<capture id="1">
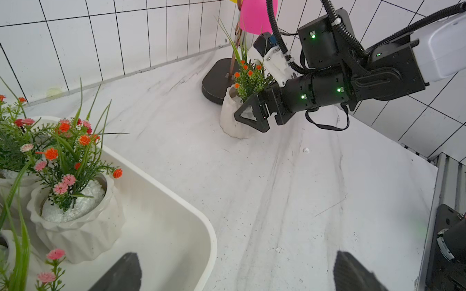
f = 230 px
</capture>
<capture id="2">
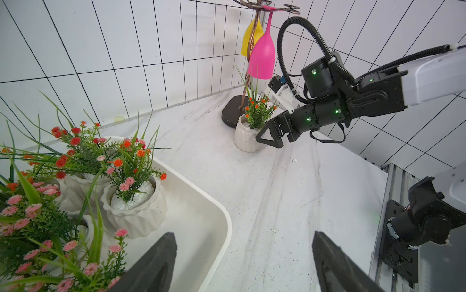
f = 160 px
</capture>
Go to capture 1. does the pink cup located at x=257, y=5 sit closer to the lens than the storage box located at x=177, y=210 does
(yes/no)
no

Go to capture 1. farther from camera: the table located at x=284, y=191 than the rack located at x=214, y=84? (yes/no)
no

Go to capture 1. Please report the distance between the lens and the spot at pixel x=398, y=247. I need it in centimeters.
The range from the camera to the spot at pixel x=398, y=247 is 41.2 centimeters.

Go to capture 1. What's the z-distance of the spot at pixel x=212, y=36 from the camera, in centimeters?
From the lens, the spot at pixel x=212, y=36 is about 78.2 centimeters away.

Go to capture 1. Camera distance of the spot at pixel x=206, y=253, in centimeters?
The depth of the spot at pixel x=206, y=253 is 28.9 centimeters.

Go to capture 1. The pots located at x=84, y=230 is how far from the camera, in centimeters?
Seen from the camera, the pots located at x=84, y=230 lies at a depth of 26.5 centimeters.

